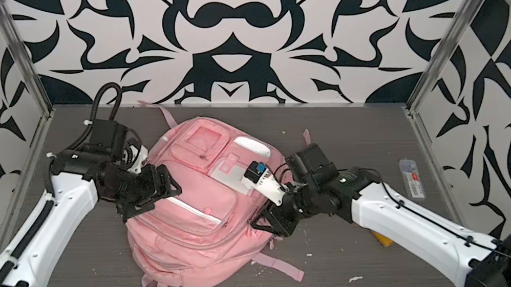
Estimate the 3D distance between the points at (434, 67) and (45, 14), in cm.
111.3
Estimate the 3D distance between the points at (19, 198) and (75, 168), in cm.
62.9
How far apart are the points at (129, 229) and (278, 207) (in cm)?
35.0
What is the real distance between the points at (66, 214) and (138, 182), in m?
0.216
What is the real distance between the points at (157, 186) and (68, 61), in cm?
63.9
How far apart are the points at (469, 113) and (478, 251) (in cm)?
70.0
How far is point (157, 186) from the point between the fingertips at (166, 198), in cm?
10.1
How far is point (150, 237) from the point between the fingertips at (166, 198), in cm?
10.9
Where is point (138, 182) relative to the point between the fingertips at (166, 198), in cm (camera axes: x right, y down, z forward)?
-3.9, -4.3, -9.8
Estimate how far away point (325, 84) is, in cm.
123.2
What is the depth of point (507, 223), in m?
0.897
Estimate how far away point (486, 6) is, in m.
0.975
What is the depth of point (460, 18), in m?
1.027
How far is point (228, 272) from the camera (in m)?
0.870
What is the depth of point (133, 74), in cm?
120.8
